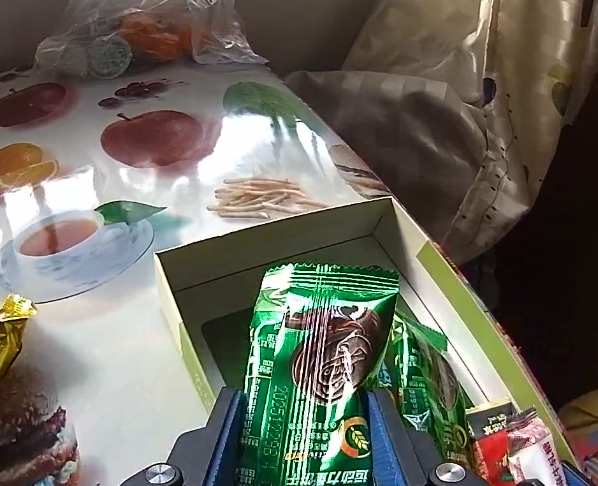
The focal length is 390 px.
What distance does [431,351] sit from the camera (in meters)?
0.183

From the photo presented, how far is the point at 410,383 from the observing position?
0.158 m

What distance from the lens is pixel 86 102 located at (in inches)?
12.27

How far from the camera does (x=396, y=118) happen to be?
53.3cm

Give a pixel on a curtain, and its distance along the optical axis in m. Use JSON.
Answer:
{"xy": [495, 31], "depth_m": 0.432}

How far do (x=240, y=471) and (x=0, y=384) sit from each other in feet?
0.461

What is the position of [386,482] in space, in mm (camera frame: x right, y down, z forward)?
(21, 56, 79)

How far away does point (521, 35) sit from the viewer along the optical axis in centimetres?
43.5

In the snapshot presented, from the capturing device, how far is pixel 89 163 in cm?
25.8

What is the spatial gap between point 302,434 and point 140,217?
180 mm

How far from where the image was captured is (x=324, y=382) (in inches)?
4.43

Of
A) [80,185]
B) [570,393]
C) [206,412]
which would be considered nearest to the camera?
[206,412]

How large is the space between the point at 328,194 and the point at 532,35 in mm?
438

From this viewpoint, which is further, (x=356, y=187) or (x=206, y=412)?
(x=356, y=187)

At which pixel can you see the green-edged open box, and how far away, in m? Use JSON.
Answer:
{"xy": [278, 242], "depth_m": 0.216}

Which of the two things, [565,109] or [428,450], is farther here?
[565,109]

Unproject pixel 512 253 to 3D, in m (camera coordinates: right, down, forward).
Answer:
(0.493, 0.010, 0.816)

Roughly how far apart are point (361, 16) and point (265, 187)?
493 millimetres

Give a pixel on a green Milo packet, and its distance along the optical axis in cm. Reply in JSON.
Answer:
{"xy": [313, 414], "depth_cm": 10.6}

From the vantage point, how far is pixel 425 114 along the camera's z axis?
52.9 centimetres
